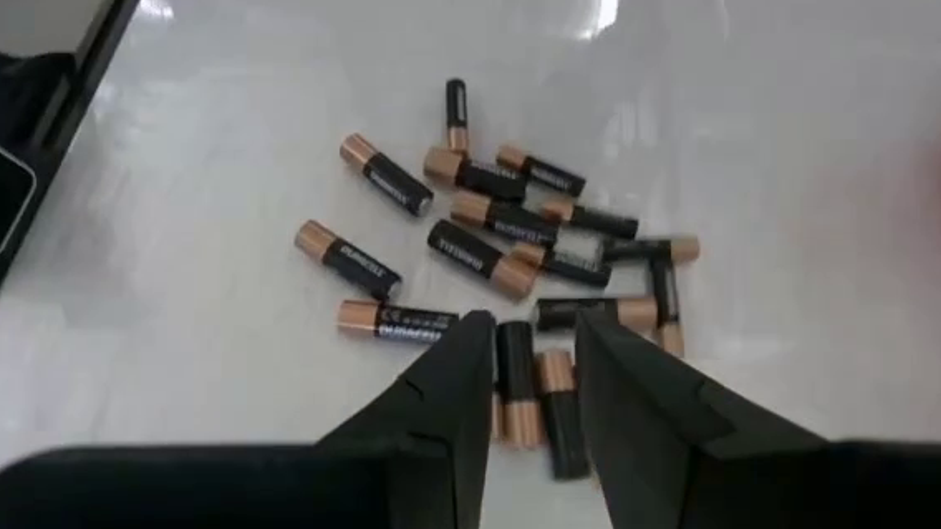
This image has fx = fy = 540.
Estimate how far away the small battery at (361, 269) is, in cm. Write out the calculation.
Physical size: about 4.9 cm
Opposite edges: (301, 231), (397, 292)
Size in pixels = sqrt((397 - 301)^2 + (292 - 231)^2) = 114 px
Distance from the camera = focal length * physical size / size in pixels = 540 * 4.9 / 114 = 23.2 cm
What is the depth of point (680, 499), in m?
0.063
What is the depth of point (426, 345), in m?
0.222
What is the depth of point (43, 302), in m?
0.225
